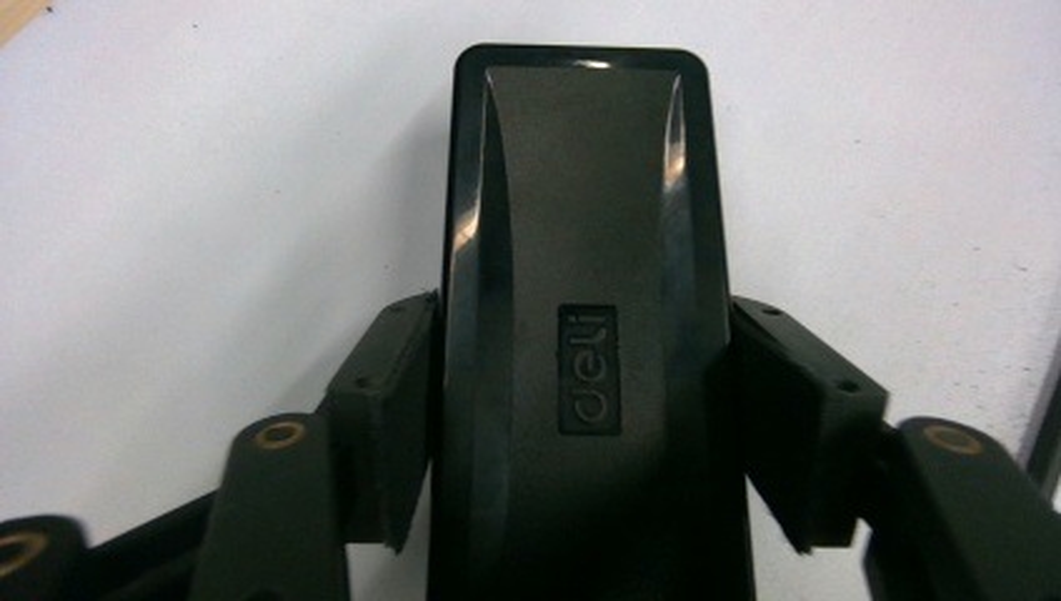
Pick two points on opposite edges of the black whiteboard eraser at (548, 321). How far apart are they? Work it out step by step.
True size ≈ 4.2 cm
Endpoints: (446, 321), (726, 321)
Apparent size = 726 - 446 = 280 px
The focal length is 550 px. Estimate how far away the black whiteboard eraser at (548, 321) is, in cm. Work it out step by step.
Depth = focal length · true size / apparent size = 550 · 4.2 / 280 = 8.2 cm
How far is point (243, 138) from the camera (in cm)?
12.8
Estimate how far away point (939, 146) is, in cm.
13.4
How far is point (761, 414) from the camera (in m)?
0.08
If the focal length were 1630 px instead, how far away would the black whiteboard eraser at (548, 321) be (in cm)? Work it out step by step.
Depth = focal length · true size / apparent size = 1630 · 4.2 / 280 = 24.4 cm
